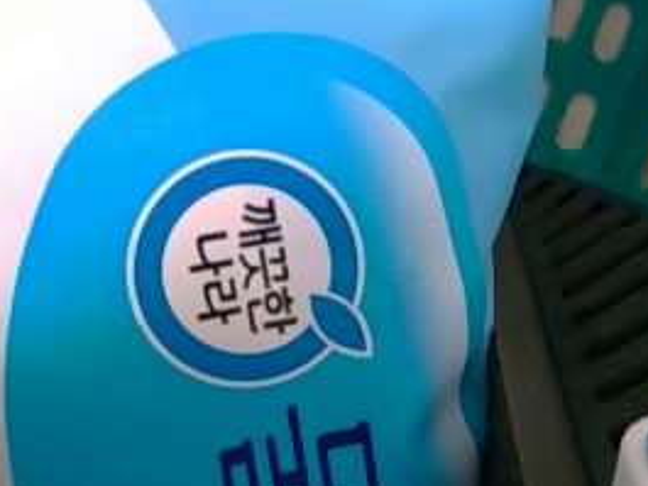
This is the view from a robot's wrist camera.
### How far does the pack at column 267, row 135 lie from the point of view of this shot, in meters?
0.083 meters

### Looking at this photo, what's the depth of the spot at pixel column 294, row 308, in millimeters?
87 millimeters

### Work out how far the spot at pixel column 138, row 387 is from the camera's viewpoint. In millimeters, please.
88 millimeters

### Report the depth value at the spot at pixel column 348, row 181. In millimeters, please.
85 millimeters

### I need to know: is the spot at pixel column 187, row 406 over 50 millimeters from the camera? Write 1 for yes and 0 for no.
1

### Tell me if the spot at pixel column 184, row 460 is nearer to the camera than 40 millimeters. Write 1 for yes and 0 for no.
0

